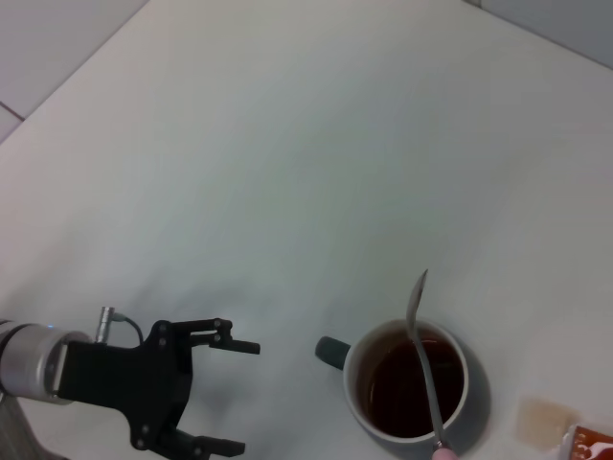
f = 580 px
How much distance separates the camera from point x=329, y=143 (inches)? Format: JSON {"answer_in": 22.1}
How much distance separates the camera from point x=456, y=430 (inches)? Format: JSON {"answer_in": 16.4}
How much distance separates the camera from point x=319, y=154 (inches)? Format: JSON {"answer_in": 22.1}
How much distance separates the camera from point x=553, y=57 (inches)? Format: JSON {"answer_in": 20.2}
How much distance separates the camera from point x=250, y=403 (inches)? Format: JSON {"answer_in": 18.9}
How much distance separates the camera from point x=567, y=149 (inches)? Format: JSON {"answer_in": 18.7}
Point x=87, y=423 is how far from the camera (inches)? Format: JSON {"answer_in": 20.7}
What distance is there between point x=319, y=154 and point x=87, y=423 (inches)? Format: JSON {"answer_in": 12.8}
